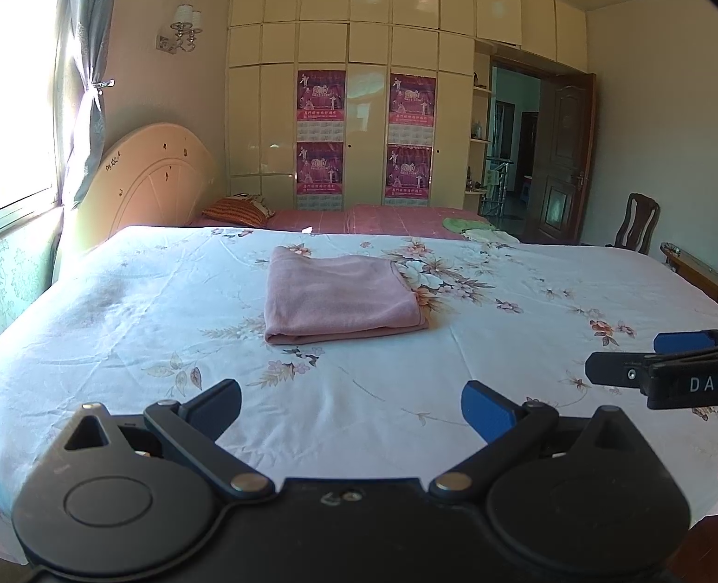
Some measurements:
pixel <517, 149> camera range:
601 cm
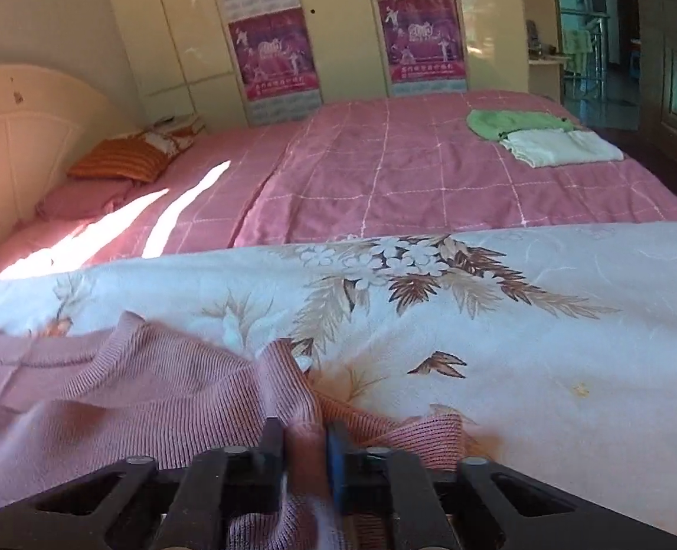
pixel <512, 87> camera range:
204 cm
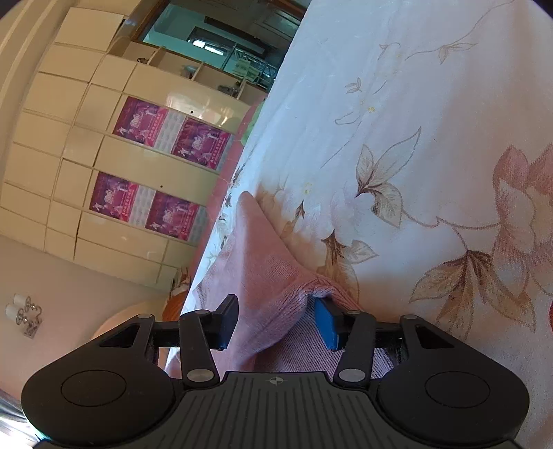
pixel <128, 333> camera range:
8 cm
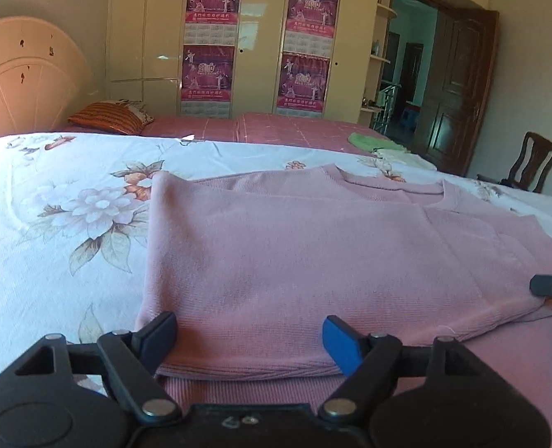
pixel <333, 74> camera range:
227 cm
